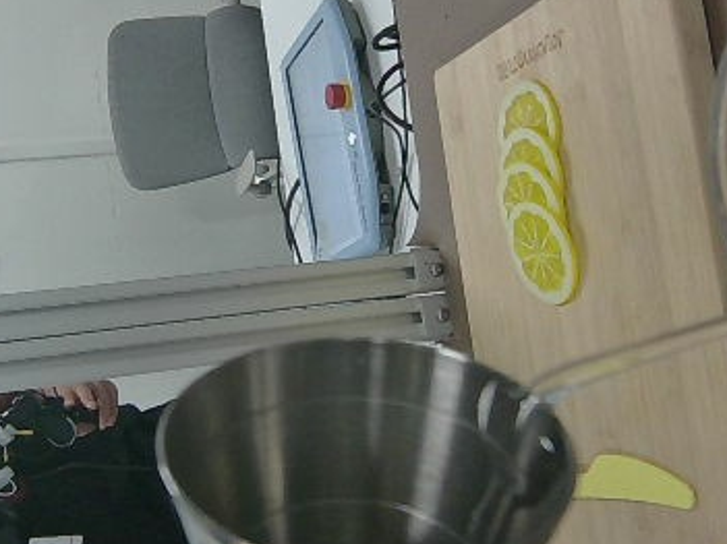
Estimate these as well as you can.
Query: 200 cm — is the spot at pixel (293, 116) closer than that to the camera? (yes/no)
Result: Yes.
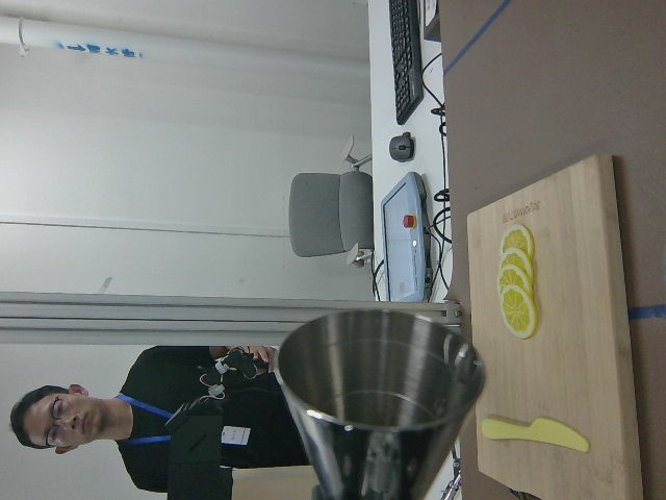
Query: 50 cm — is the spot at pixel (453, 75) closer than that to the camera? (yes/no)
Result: No.
